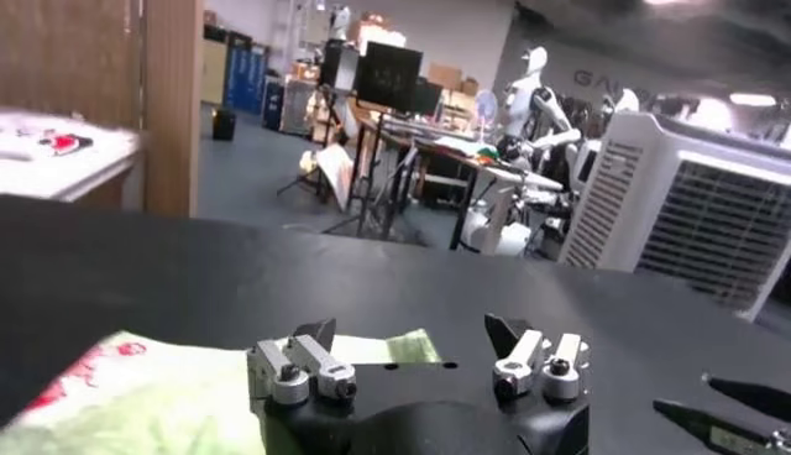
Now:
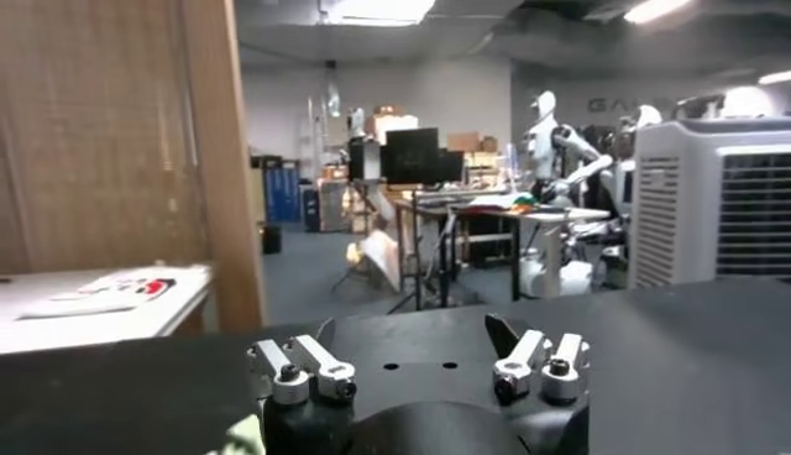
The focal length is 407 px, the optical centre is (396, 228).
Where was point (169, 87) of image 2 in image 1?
out of view
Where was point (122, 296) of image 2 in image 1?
[19, 143]
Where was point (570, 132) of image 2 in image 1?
[550, 97]
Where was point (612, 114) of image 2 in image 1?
[594, 90]
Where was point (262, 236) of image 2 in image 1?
[214, 120]
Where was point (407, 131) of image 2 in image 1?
[390, 48]
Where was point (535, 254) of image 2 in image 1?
[483, 207]
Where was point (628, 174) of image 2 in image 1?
[591, 154]
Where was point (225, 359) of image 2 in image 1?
[128, 241]
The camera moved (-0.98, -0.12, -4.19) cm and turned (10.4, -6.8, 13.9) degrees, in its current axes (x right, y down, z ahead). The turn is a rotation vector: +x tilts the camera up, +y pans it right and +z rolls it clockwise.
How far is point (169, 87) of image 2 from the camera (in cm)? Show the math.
Match in image 1: out of view, so can't triangulate
Depth by eye ≈ 129.6 cm
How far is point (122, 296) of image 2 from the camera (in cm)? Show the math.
Match in image 1: (19, 143)
Lens distortion: small
Without the rotation = (19, 143) rotated by (-10.4, 6.8, -13.9) degrees = (101, 300)
Parallax in x = 101 - 122 = -21 px
Pixels from centre = 101 - 396 = -295 px
Depth = (focal length · move right - pixels from centre · move ahead) / parallax = (407 · (-0.98) - (-295) · (-4.19)) / (-21) = (-398.86 - 1236.05) / (-21) = -1634.91 / (-21) = 77.9 cm
